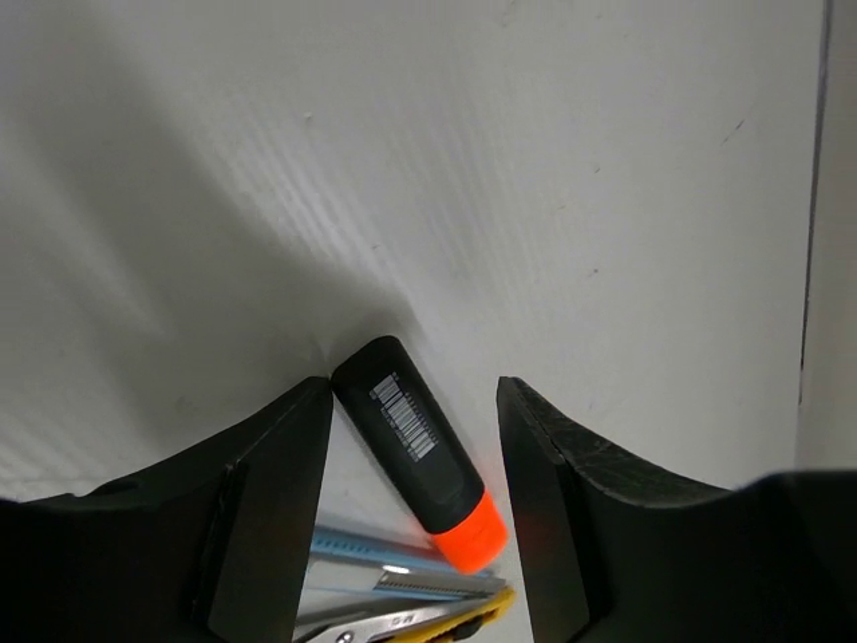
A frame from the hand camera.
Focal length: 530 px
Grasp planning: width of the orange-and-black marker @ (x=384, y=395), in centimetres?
2.4cm
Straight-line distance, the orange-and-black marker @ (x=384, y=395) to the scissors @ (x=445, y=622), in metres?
0.125m
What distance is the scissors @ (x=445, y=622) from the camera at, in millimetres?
217mm
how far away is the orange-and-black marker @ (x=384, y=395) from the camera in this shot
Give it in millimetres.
149mm
